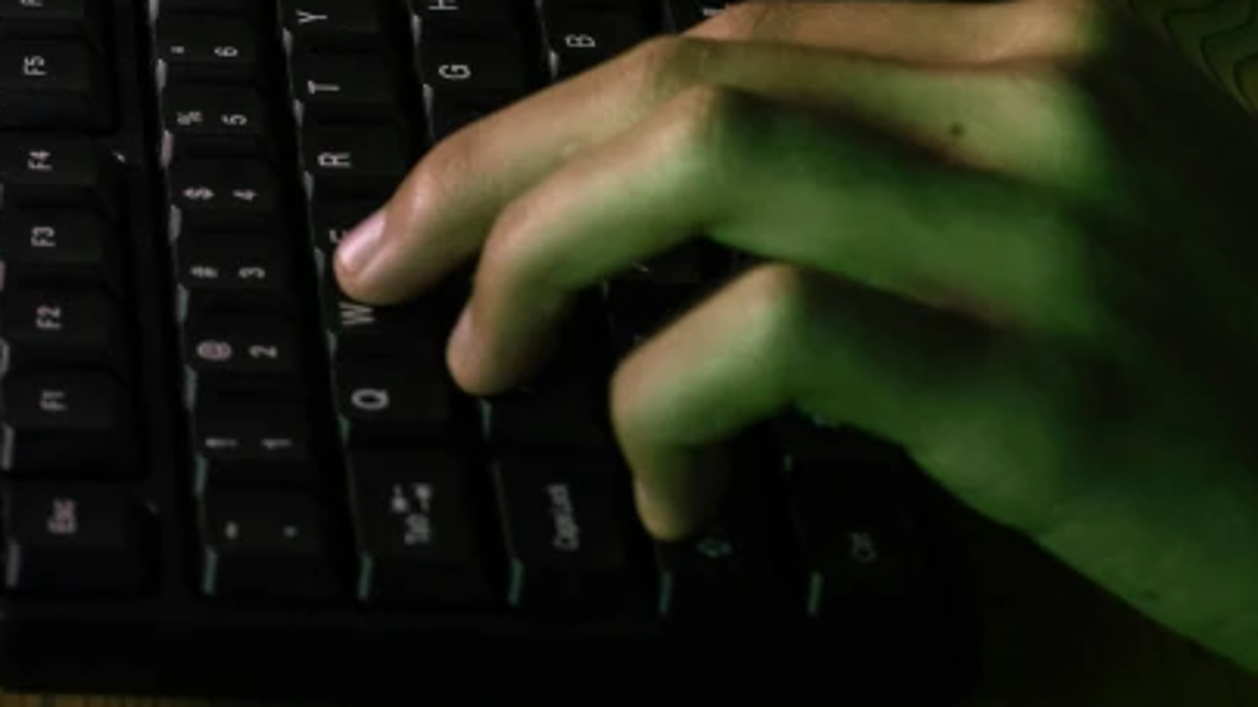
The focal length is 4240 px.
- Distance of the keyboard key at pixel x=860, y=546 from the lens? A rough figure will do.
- I'd estimate 581 mm.
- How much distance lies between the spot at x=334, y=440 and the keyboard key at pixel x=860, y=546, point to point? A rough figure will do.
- Roughly 74 mm.
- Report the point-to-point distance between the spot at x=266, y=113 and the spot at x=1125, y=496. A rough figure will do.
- approx 140 mm
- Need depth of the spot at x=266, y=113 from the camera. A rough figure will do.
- Somewhere near 628 mm.
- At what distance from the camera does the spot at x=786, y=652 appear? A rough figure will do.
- That's 574 mm.
